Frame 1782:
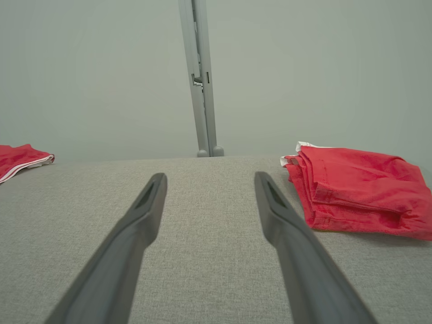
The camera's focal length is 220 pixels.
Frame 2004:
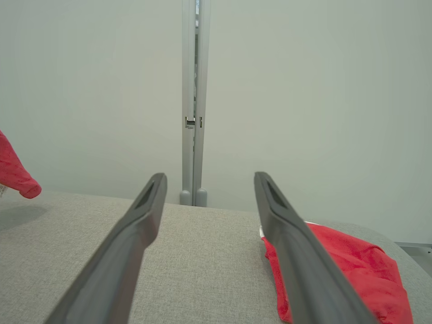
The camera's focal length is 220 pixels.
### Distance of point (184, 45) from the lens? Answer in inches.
Around 24.3 inches

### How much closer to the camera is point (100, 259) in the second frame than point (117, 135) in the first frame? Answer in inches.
28.3 inches

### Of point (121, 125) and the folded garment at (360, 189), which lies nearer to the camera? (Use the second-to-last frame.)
The folded garment at (360, 189)

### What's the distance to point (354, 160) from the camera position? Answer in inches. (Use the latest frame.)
Around 29.0 inches

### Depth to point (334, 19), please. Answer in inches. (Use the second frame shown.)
Around 23.5 inches

